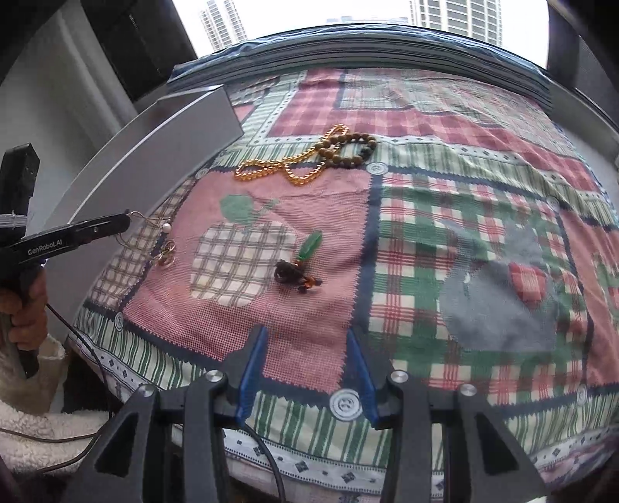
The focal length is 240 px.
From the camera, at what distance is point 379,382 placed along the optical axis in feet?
0.242

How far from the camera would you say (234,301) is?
187 millimetres

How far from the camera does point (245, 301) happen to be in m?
0.186

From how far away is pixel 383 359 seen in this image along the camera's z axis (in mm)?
87

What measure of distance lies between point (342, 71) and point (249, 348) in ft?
2.031

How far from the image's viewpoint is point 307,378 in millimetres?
155

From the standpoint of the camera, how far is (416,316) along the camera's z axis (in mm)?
158

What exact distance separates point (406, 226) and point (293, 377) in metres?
0.154

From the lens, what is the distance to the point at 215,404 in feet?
0.218

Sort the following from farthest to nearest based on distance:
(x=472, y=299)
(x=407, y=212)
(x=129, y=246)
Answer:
(x=129, y=246) > (x=407, y=212) > (x=472, y=299)

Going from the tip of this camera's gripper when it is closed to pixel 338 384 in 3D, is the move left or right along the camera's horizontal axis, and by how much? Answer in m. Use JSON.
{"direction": "right", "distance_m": 0.021}

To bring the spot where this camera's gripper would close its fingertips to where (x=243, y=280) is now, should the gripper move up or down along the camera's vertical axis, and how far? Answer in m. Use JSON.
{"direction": "up", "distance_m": 0.025}

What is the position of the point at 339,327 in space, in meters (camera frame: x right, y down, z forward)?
(0.025, 0.043, 0.168)

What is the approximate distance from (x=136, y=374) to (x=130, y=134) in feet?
1.782

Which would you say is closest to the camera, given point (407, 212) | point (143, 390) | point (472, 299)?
point (143, 390)

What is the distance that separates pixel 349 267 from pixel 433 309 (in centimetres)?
7.5

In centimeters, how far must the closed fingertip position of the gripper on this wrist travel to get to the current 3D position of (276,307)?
5.6

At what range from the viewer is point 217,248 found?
0.764 feet

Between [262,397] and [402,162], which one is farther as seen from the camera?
[402,162]

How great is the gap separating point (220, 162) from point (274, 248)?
19.4 cm

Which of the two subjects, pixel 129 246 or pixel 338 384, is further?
pixel 129 246

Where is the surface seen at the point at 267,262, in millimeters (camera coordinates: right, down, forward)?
(-34, -4, 210)

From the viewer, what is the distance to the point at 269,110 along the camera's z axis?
380 mm

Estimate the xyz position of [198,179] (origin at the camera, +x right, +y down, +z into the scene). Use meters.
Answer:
(-0.158, -0.130, 0.307)

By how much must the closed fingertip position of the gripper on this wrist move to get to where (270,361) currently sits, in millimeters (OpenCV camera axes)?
(-28, 33, 38)

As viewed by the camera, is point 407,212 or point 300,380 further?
point 407,212

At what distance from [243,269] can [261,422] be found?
13.2 cm
